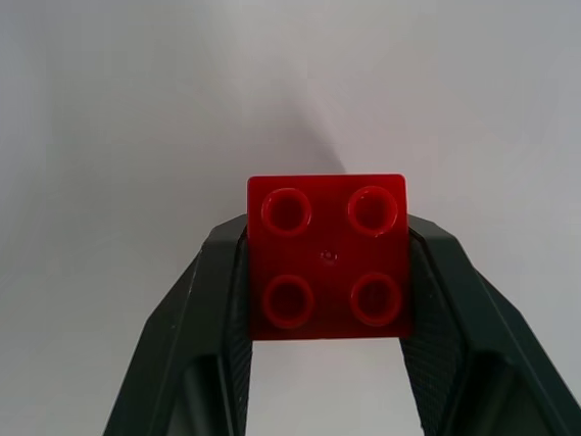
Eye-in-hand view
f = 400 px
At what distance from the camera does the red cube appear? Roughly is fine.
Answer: Roughly 3 inches.
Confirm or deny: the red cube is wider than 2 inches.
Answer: Nope
